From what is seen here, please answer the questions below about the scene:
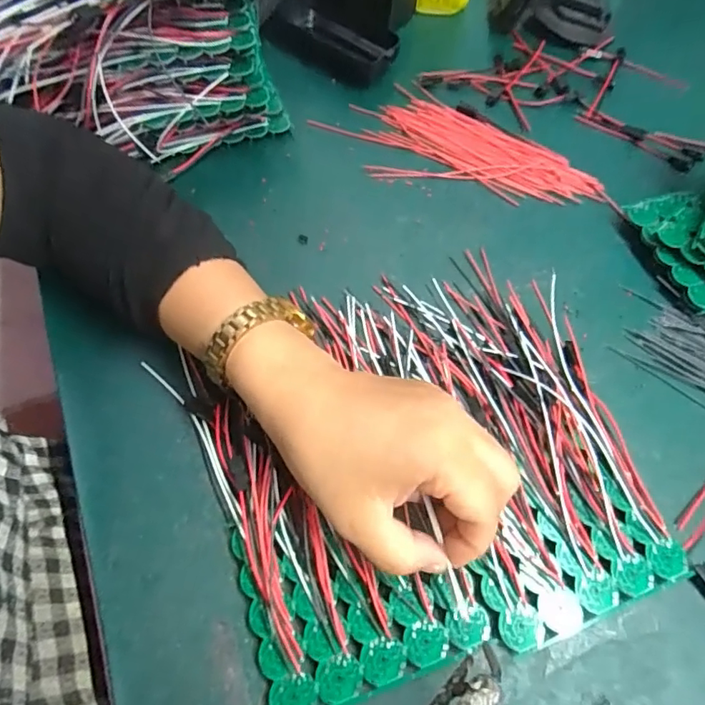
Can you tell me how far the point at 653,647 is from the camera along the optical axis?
251 millimetres

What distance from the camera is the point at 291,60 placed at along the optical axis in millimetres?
488

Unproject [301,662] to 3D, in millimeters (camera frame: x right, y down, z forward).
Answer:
(-23, 144, 242)

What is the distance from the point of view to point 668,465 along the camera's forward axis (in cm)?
29.7

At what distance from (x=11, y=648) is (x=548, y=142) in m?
0.49

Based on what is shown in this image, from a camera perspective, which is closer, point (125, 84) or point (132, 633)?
point (132, 633)

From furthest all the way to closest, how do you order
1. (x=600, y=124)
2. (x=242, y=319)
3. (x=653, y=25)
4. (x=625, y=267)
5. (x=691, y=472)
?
(x=653, y=25) > (x=600, y=124) > (x=625, y=267) > (x=691, y=472) > (x=242, y=319)

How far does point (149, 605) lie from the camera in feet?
0.85

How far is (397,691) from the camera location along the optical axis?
0.24 meters

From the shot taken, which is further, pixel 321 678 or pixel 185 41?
pixel 185 41

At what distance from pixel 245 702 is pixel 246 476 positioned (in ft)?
0.34

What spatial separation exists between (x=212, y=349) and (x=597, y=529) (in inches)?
8.63

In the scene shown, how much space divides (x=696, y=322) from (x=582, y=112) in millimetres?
218

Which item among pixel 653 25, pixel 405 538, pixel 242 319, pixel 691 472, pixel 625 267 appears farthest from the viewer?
pixel 653 25

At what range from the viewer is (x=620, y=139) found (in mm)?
434

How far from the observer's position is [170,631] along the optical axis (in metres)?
0.25

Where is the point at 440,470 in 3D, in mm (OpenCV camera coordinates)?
(36, 49, 213)

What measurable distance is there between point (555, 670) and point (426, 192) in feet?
1.05

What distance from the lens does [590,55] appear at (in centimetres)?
48.7

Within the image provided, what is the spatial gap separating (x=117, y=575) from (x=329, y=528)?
109mm

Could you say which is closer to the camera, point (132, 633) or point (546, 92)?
point (132, 633)

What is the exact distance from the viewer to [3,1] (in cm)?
33.6

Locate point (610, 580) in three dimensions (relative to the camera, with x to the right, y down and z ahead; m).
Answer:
(0.130, 0.116, 0.259)
